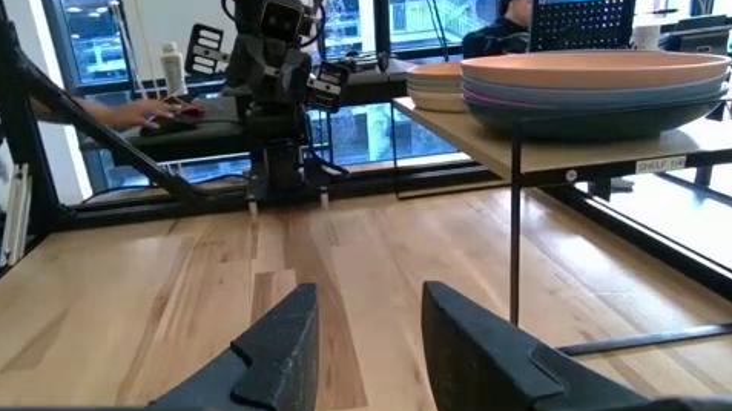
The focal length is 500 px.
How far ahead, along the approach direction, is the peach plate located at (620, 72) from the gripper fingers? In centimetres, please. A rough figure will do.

~24 cm

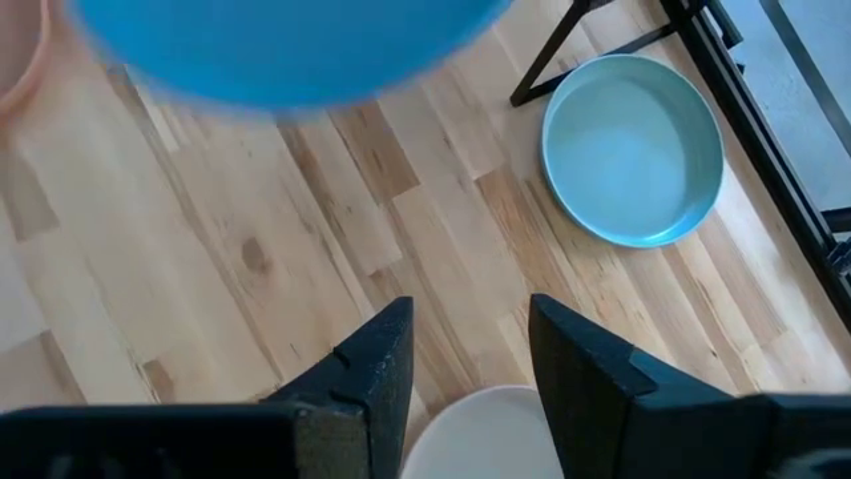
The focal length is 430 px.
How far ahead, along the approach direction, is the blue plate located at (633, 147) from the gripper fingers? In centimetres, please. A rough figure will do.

~33 cm

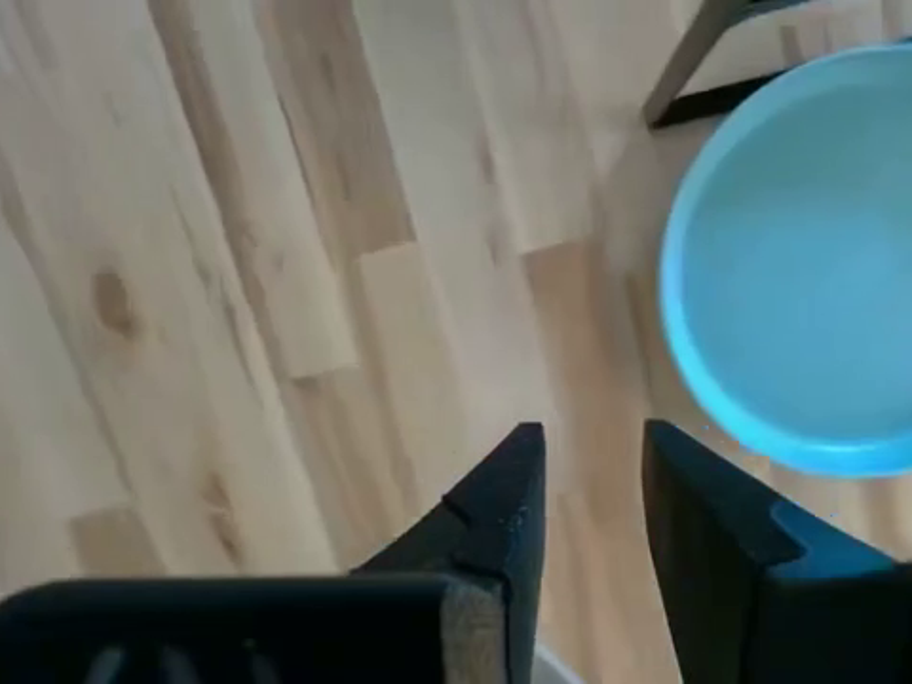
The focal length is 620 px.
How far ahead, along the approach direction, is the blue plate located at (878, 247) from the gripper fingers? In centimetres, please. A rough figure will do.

~18 cm

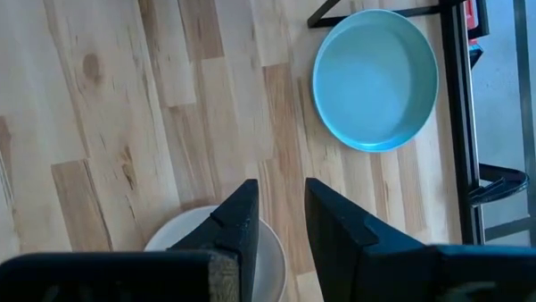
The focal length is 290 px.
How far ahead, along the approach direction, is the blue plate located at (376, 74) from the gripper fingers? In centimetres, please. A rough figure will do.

~31 cm

